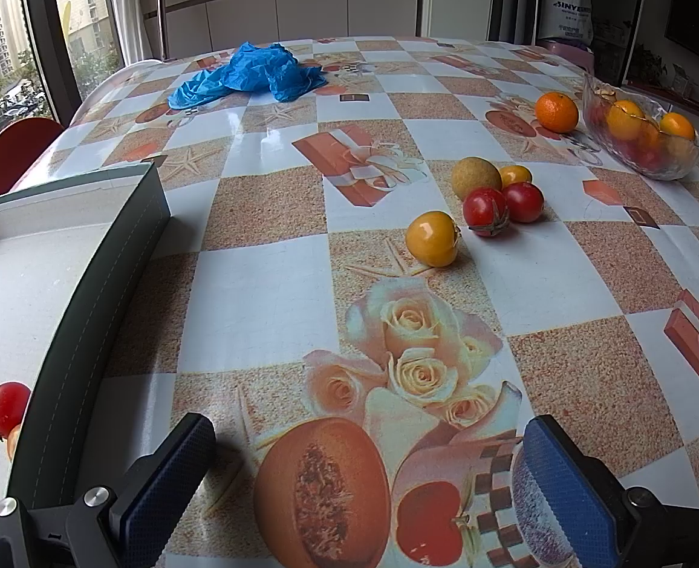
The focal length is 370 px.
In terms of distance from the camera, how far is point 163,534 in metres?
0.066

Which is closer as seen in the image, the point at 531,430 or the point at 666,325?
the point at 531,430

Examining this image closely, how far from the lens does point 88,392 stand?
0.373 feet

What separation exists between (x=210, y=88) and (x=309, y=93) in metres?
0.107

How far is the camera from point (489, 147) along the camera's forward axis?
9.29 inches

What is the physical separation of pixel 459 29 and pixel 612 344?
1.551 metres

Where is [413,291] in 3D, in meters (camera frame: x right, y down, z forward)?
(0.026, 0.003, 0.149)

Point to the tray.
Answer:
(86,284)

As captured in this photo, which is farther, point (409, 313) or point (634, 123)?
point (634, 123)

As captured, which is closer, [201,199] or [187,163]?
[201,199]

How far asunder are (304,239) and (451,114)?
0.617 ft

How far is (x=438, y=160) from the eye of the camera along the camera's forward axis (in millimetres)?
222

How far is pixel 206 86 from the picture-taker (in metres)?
0.324

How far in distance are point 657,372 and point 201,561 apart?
0.185m

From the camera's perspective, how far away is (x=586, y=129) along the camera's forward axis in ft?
0.928

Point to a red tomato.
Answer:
(6, 407)

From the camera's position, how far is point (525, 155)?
0.231m

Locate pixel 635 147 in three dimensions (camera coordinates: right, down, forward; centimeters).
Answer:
(21.9, -11.2, 21.3)

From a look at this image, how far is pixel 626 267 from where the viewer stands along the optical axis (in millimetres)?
157
